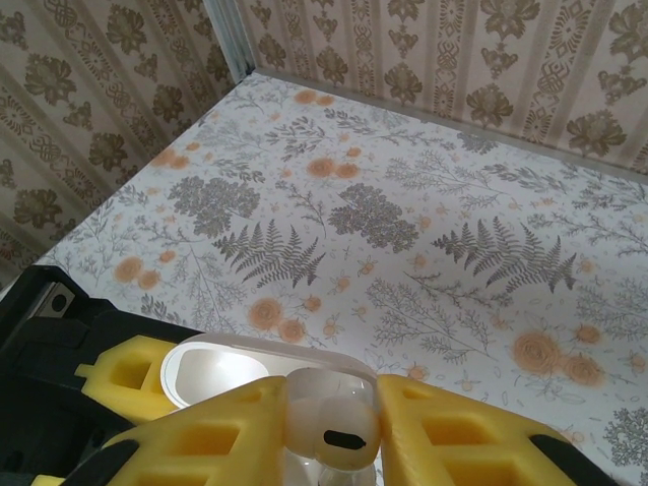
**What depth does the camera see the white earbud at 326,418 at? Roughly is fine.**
roughly 9 cm

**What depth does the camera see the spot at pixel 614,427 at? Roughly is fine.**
roughly 34 cm

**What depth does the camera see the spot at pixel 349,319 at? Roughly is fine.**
roughly 45 cm

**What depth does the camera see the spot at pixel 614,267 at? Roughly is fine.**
roughly 43 cm

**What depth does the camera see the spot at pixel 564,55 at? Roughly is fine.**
roughly 47 cm

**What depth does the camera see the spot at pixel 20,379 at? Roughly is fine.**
roughly 11 cm

